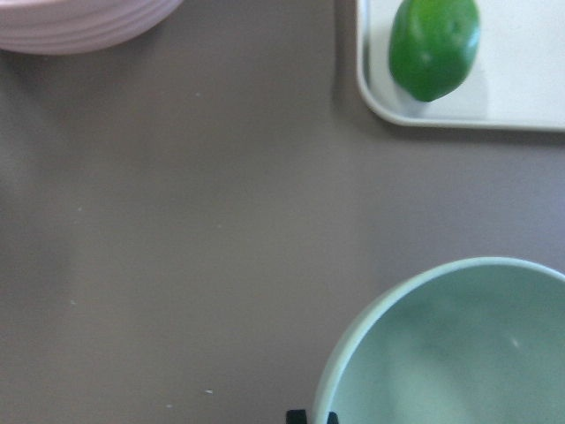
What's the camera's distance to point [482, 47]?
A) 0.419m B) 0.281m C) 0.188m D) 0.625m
B

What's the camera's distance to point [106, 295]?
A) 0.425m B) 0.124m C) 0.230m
C

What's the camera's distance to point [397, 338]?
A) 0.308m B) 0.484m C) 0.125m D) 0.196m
D

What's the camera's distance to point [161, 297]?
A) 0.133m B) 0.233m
B

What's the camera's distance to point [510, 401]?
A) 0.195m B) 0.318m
A

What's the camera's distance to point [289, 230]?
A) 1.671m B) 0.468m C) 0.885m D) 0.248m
D

